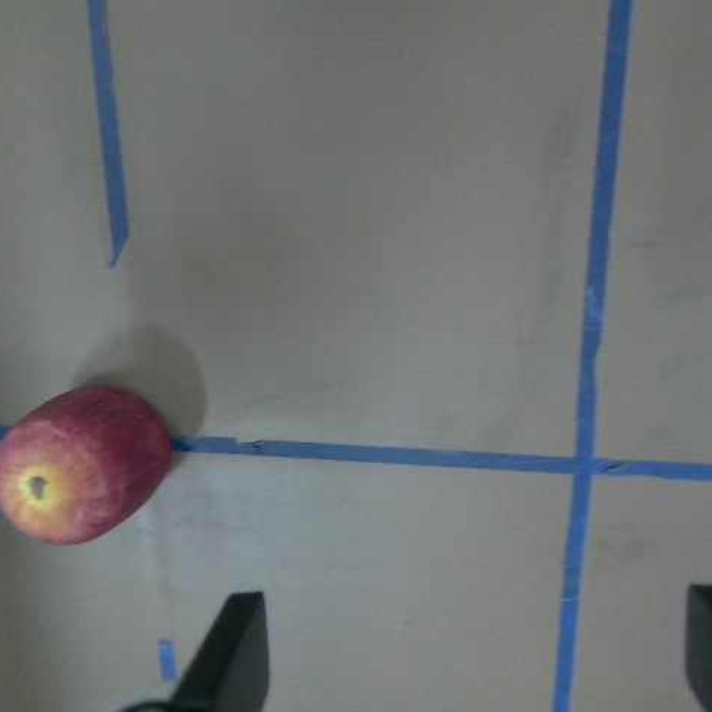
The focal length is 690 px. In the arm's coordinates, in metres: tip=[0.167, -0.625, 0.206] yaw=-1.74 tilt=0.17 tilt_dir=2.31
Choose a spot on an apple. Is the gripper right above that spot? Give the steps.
Apple: at (86, 459)
Spot straight below the gripper: (486, 380)
Error right in the image ~ -0.188 m
Error up in the image ~ -0.026 m
Image right, in the arm's axes = (cos(yaw), sin(yaw)) = (cos(-1.74), sin(-1.74)) = (-0.168, -0.986)
Image up, in the arm's axes = (-sin(yaw), cos(yaw)) = (0.986, -0.168)
Move = error right * image right + error up * image up = -0.188 * (-0.168, -0.986) + (-0.026) * (0.986, -0.168) = (0.006, 0.190) m
New position = tip + move = (0.167, -0.625) + (0.006, 0.190) = (0.173, -0.435) m
Length of the move = sqrt(0.006**2 + 0.190**2) = 0.190 m
Lined up (within 0.02 m)? 0.190 >= 0.02, so no
